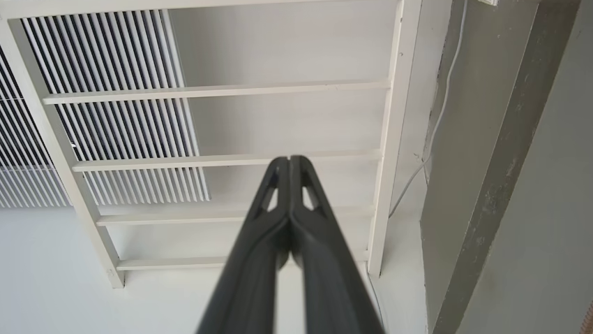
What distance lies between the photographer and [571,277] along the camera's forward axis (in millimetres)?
600

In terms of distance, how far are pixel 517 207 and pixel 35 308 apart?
4.634 feet

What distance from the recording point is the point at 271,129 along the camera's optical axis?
107.0 cm

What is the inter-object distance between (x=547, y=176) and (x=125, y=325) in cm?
119.2

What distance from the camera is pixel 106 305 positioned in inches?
43.02

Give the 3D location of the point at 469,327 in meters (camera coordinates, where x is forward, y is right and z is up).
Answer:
(0.985, 0.479, -0.440)

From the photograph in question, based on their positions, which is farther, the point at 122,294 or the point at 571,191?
the point at 122,294

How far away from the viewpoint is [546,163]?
25.15 inches

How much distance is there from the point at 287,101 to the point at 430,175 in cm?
47.2

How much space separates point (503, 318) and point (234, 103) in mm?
874

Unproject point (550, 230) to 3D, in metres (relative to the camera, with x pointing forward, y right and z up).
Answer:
(0.643, 0.466, -0.116)

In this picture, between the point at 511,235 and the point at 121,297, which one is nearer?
the point at 511,235

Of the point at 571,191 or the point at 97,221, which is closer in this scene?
the point at 571,191

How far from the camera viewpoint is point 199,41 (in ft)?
2.971

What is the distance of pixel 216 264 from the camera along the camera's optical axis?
1083mm

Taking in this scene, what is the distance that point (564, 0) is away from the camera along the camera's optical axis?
0.521m

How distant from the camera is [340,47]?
3.034 ft

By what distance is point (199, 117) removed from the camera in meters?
1.038

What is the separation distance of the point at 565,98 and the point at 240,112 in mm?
777

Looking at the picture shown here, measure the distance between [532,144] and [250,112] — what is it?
71.0 centimetres

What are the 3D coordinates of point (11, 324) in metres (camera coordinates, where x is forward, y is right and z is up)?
(1.066, -0.923, -0.514)
